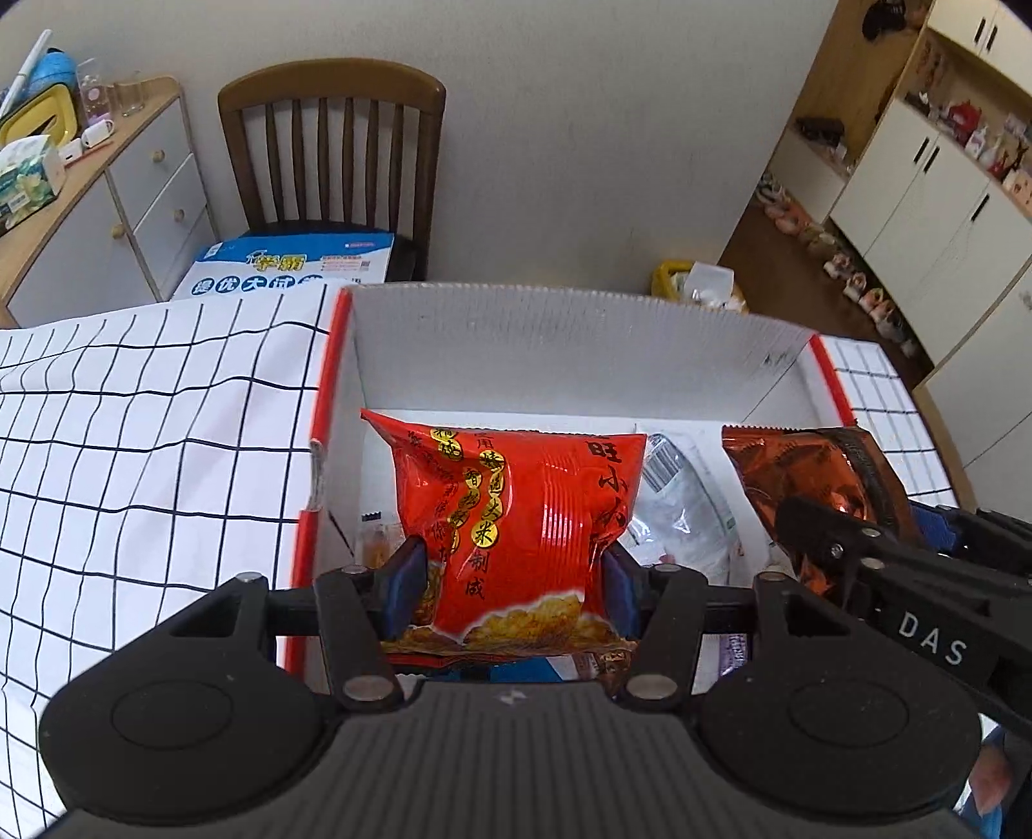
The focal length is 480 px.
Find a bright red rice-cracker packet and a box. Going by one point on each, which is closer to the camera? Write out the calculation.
Bright red rice-cracker packet: pixel (517, 517), depth ≈ 12.2 cm
Box: pixel (492, 356), depth ≈ 26.7 cm
Compare the depths: 12.2 < 26.7
Answer: bright red rice-cracker packet
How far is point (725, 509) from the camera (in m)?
0.266
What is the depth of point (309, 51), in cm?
60.7
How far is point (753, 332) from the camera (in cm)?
25.6
